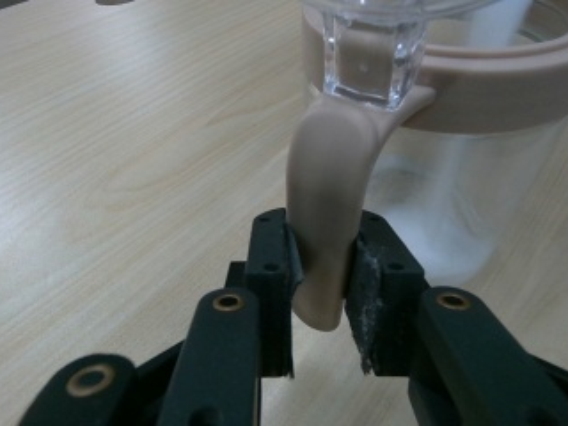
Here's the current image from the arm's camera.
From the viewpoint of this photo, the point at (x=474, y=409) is 50 mm away.
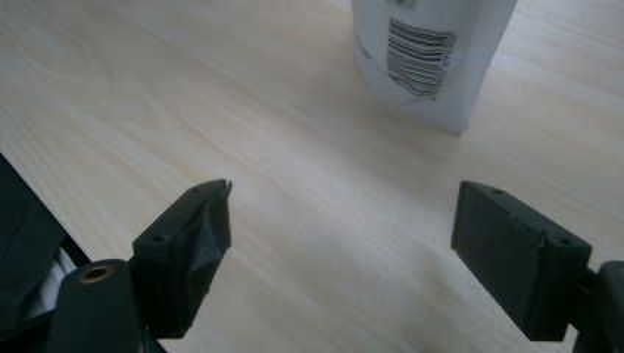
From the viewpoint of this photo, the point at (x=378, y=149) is 145 mm away.
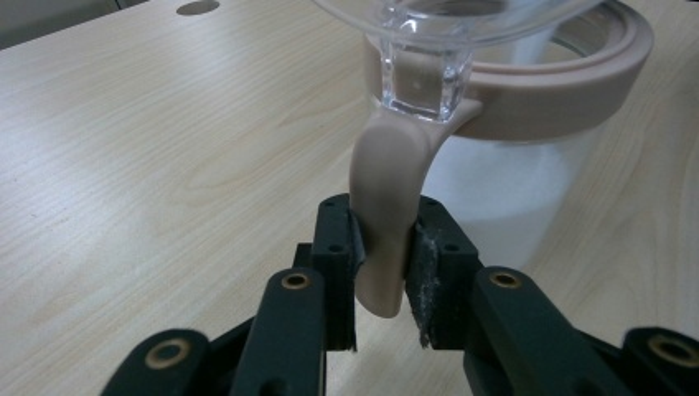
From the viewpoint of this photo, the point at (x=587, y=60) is 82 mm away.
